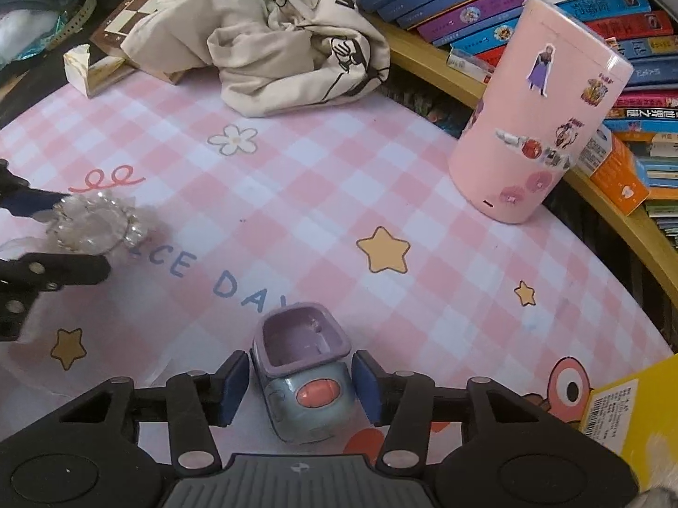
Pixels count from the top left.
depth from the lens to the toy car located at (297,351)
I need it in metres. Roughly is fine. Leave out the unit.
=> 0.14
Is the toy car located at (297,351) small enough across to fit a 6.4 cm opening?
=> yes
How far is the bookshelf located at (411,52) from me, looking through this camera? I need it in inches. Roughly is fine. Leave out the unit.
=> 11
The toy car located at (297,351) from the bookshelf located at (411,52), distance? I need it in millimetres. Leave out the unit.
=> 312
